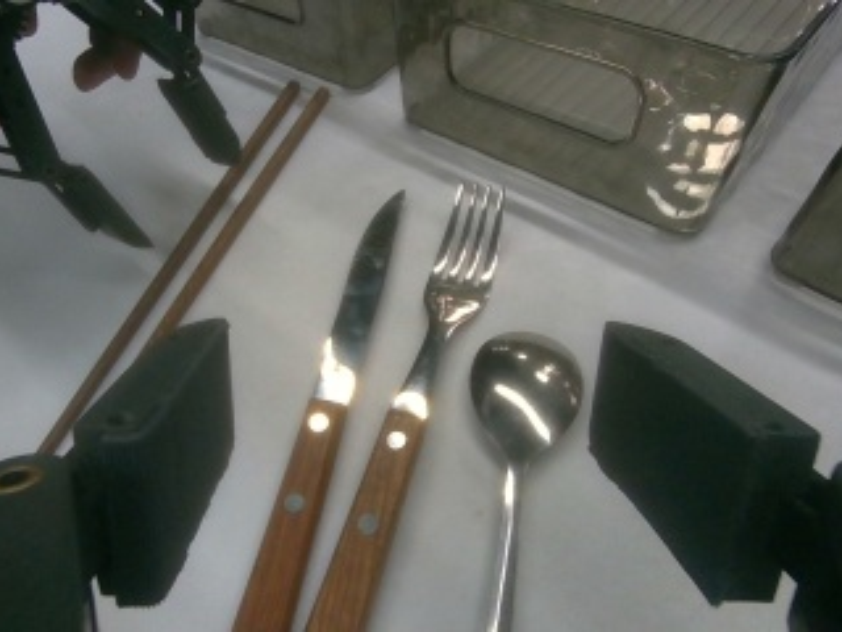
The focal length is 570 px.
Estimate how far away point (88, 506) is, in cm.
6.4
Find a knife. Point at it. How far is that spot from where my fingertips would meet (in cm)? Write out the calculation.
Where the fingertips would meet: pixel (405, 349), depth ≈ 11.2 cm
Knife: pixel (356, 309), depth ≈ 22.1 cm
Ahead = object depth - fingertip depth = 22.1 - 11.2 = 10.9 cm
Right of the fingertips ≈ -1.0 cm
Down from the fingertips ≈ -0.9 cm
Straight-line distance = √(ahead² + right² + down²) = √(10.9² + (-1.0)² + (-0.9)²) = 11.0 cm
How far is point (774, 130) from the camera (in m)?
0.238
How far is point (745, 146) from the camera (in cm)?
19.4
